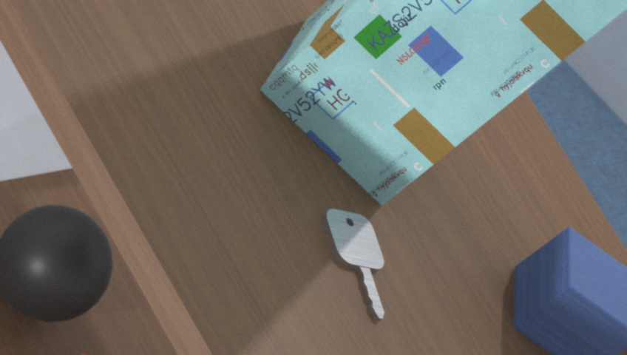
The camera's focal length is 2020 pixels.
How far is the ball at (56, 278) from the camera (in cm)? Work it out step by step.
True span ≈ 5.7 cm
Edge pixels: (56, 205), (56, 321)
Span in the image = 321 - 205 = 116 px
Depth = focal length * true span / span in the image = 2020 * 5.7 / 116 = 99.3 cm
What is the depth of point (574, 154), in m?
3.46
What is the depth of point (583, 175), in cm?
344.1
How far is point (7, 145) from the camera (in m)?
1.46
